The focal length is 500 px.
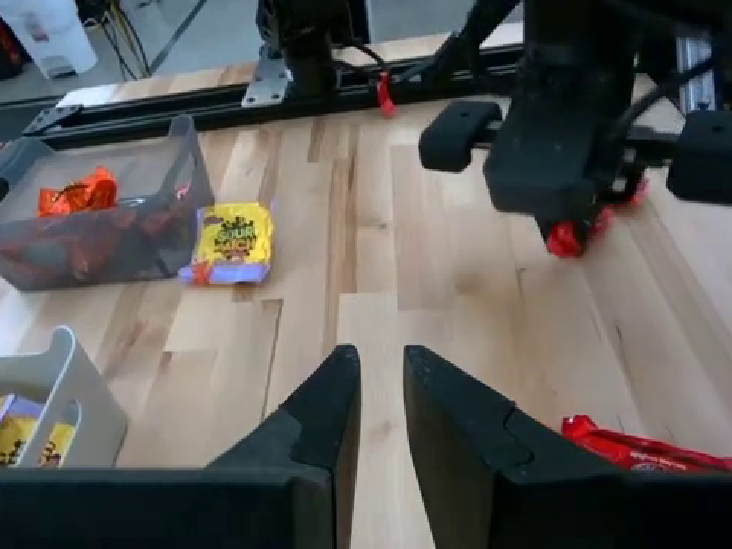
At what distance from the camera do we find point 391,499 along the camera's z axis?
0.268 metres

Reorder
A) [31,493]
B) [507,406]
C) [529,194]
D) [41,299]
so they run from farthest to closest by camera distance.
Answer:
[41,299]
[529,194]
[507,406]
[31,493]

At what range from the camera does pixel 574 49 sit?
24.7 centimetres

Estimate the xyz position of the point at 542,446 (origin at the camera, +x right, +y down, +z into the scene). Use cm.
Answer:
(2.3, 2.2, 6.5)

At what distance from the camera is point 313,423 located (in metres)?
0.069

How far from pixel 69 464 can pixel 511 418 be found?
0.267 meters

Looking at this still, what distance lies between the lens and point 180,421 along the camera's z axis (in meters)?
0.315

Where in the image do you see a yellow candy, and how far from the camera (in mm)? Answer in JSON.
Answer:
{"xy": [231, 241], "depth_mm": 412}

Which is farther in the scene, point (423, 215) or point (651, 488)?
point (423, 215)

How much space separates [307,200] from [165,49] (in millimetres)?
3295

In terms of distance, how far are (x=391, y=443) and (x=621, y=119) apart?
0.211m

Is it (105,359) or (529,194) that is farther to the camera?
(105,359)

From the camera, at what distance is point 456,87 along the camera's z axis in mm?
553

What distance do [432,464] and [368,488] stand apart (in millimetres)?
209

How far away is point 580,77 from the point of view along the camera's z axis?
252 millimetres

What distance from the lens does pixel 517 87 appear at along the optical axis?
27.2 centimetres

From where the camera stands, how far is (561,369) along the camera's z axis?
30.9cm

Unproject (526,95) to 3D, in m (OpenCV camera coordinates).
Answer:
(0.084, -0.095, 0.266)
